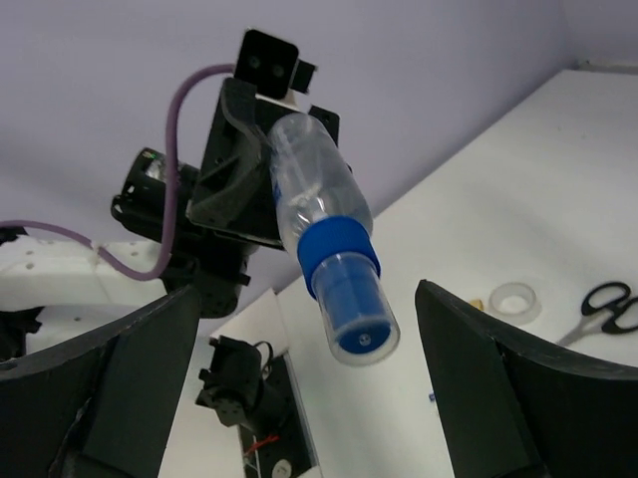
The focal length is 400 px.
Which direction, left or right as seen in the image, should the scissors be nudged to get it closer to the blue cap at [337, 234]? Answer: left
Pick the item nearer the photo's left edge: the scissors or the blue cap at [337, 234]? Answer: the blue cap
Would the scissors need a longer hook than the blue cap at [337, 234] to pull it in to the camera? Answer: yes
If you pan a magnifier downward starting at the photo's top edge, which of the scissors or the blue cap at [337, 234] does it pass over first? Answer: the blue cap
